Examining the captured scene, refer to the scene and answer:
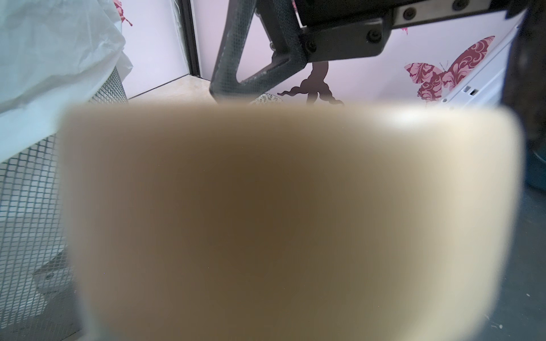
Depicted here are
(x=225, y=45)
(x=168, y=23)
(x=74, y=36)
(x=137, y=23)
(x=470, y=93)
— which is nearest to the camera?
(x=225, y=45)

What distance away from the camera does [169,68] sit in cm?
71.3

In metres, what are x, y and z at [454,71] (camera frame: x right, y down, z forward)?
(0.510, -0.246, 0.537)

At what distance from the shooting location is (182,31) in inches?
27.90

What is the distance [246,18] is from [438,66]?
69.3 centimetres

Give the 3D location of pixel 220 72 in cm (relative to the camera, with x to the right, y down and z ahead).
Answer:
(-2.5, -3.9, 8.7)

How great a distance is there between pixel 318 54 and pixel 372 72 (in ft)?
1.952

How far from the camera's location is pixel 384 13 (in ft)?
0.317

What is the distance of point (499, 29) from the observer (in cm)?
46.2

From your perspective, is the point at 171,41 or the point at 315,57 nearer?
the point at 315,57

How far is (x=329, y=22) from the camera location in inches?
4.38

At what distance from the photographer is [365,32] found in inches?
4.04

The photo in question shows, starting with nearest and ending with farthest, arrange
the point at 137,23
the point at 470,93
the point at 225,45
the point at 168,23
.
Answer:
the point at 225,45, the point at 470,93, the point at 137,23, the point at 168,23

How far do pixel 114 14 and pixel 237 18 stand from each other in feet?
0.408

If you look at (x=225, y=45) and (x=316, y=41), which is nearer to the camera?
(x=225, y=45)

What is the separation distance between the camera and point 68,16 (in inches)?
3.94

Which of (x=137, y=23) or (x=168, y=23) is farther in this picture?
(x=168, y=23)

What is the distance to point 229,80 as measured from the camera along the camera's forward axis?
91 millimetres

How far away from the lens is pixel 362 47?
0.353ft

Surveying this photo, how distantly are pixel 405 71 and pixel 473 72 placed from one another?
336 mm

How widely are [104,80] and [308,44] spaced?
0.499 ft

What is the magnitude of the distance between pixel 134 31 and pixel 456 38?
35.74 inches

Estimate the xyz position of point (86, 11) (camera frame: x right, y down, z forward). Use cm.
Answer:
(-11.1, -8.4, 11.1)
